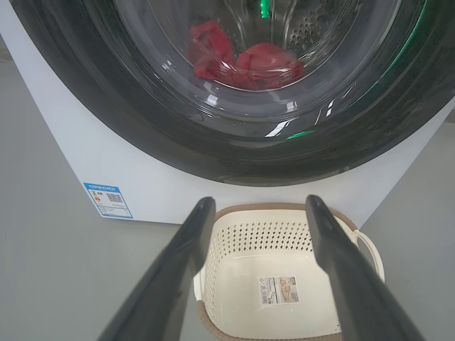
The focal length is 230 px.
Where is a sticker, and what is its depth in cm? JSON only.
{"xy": [107, 197], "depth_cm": 48.0}
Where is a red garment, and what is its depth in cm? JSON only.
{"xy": [267, 69], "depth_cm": 36.6}
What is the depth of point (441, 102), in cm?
26.1
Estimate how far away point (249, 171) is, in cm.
35.5
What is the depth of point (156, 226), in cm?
55.1
